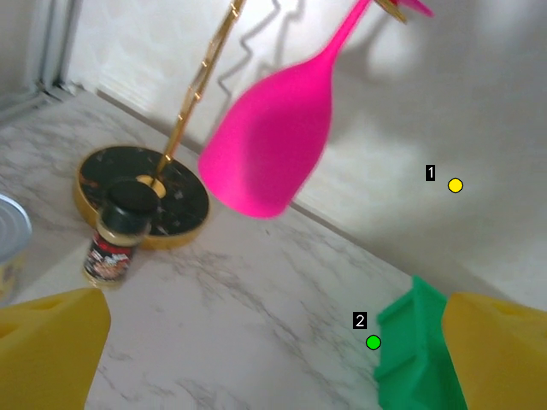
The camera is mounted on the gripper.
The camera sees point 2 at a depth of 44 centimeters.
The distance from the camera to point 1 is 53 centimeters.
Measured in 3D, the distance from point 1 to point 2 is 28 centimeters.
